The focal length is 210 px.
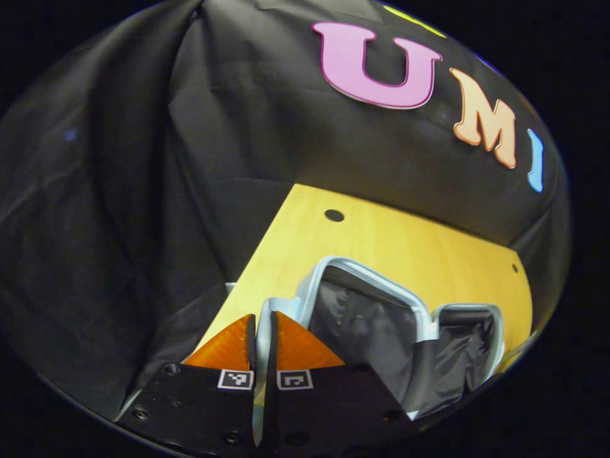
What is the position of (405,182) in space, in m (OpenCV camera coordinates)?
(0.296, -0.148, 0.526)

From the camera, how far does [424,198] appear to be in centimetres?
54.4

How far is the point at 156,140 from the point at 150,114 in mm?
94

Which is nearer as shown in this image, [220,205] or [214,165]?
[214,165]

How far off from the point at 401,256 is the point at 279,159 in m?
0.436

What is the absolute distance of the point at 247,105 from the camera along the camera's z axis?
17.28 inches

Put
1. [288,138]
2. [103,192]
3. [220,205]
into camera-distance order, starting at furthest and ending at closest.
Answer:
[220,205], [288,138], [103,192]

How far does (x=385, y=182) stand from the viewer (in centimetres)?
54.1

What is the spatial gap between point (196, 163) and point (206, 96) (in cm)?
24.1

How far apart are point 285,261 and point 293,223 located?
12.2 cm

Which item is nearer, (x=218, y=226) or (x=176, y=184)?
(x=176, y=184)

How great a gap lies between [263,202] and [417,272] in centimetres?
51.3

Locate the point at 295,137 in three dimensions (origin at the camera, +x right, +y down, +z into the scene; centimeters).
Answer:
(-1.5, -28.1, 50.0)

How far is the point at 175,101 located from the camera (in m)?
0.380

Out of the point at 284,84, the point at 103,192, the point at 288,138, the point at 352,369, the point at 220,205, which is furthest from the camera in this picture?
the point at 220,205

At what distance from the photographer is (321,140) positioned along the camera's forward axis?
0.497 meters

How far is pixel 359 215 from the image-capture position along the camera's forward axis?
530mm

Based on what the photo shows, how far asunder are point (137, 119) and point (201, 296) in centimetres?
85.4

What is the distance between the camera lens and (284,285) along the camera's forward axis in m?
0.334

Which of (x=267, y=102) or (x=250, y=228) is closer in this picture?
(x=267, y=102)

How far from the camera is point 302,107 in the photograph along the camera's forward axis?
435 mm

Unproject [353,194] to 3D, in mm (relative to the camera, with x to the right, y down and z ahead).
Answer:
(149, -117, 596)

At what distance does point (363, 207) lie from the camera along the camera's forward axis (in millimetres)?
568
